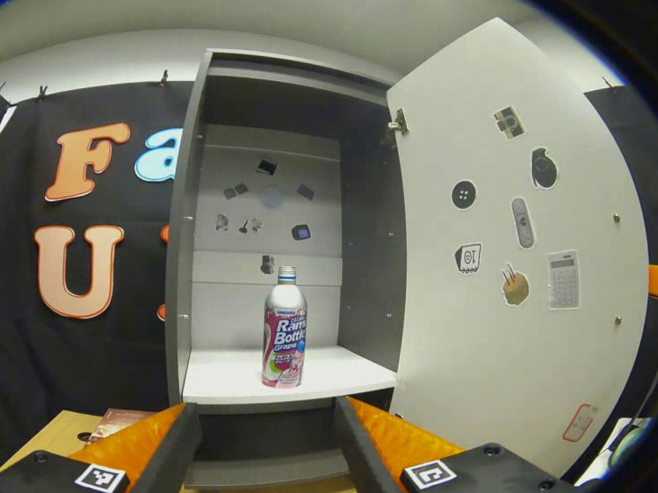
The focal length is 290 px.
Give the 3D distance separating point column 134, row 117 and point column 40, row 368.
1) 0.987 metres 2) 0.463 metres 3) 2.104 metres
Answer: 1
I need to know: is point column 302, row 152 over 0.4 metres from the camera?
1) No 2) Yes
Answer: 2
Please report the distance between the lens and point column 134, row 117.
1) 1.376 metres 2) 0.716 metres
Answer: 2
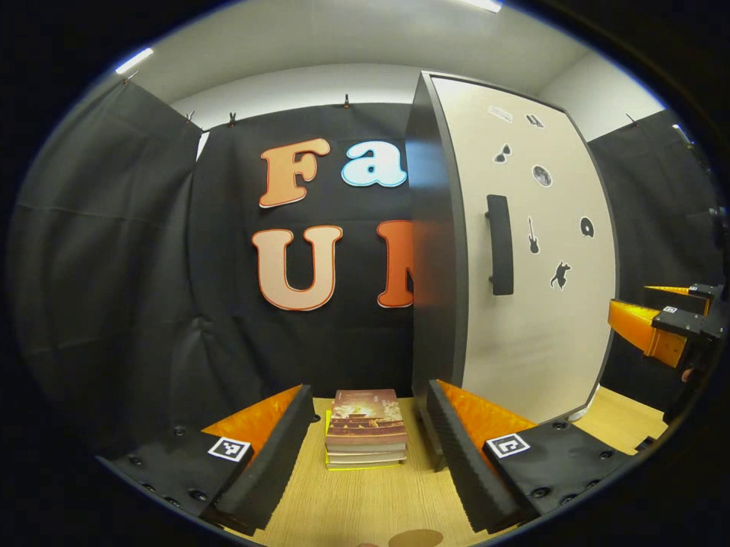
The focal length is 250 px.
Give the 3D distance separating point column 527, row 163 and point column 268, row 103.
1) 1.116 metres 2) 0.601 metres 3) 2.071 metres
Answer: 1
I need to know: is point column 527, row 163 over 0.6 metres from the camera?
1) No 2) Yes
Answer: 1
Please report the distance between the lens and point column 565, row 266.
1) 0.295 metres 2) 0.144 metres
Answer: 1
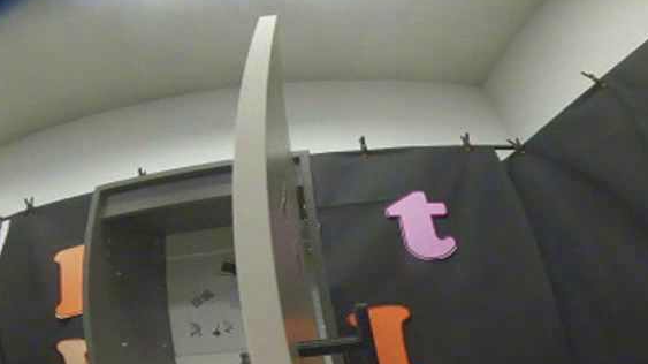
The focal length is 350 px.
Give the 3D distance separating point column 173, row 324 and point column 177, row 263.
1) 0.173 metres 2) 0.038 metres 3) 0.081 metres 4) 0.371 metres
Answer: 1
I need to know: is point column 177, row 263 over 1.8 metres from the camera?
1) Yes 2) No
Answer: 2
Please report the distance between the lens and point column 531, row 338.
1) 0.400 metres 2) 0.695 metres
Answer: 2
